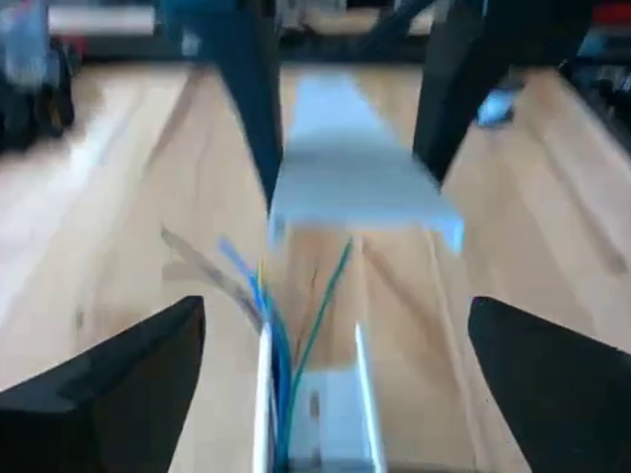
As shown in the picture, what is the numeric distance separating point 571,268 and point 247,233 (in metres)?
0.241

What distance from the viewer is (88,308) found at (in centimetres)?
27.9

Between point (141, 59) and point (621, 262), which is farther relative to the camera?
point (141, 59)

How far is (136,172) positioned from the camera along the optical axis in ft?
1.257

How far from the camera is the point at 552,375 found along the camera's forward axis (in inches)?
3.06

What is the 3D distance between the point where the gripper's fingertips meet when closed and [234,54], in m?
0.080

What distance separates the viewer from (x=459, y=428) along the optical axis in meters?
0.232

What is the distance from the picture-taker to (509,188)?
377mm

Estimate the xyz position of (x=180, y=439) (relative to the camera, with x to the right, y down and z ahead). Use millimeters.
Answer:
(-72, 109, 223)

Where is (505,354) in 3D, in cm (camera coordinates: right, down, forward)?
(4.1, 2.5, 9.2)

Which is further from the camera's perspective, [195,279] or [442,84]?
[195,279]

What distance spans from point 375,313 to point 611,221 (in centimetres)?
22.1

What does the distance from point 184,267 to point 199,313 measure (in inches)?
8.63

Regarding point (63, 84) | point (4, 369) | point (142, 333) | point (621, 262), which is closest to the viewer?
point (142, 333)

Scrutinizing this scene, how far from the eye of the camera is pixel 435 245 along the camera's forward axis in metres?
0.328

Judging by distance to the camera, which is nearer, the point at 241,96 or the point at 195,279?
the point at 241,96

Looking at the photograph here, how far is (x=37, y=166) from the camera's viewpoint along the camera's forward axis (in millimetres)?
388

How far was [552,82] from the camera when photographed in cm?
51.7

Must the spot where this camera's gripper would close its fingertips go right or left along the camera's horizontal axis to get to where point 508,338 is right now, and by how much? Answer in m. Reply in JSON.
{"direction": "right", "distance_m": 0.034}

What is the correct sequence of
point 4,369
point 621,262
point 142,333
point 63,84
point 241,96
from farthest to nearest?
point 63,84 > point 621,262 > point 4,369 > point 241,96 > point 142,333

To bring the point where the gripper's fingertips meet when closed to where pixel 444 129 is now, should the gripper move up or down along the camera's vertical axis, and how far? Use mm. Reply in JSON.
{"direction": "up", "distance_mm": 56}

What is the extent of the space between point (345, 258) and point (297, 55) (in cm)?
32.4

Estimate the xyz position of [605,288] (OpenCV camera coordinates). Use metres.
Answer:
(0.203, 0.037, 0.302)

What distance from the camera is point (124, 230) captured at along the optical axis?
33.1 centimetres

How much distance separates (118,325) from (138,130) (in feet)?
0.782

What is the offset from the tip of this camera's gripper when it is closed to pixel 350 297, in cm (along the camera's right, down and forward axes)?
(1.7, 2.2, 18.2)

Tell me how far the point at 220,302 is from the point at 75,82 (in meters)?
0.391
